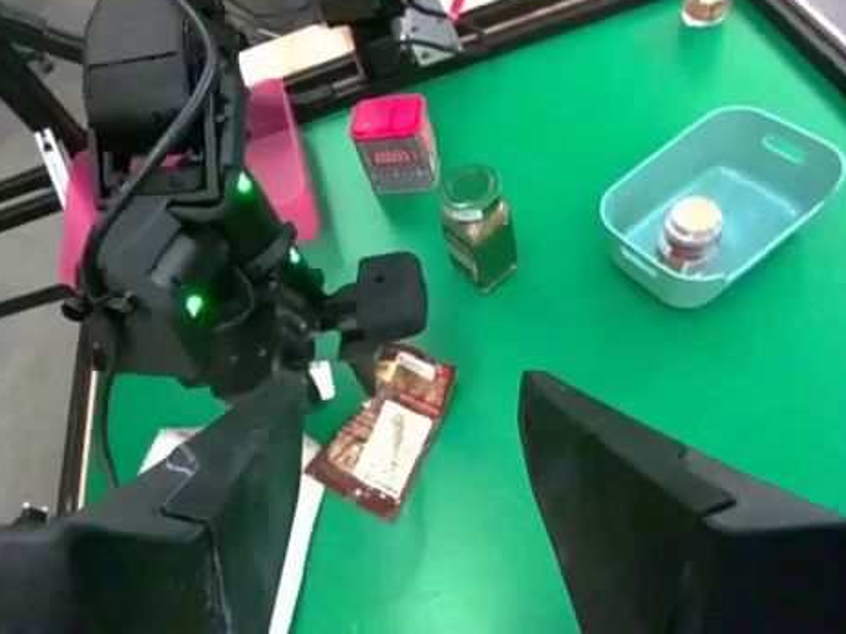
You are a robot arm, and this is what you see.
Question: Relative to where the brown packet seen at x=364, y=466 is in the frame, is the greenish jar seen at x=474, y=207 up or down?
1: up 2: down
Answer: 1

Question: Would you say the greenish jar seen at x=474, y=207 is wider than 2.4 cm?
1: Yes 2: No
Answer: 1

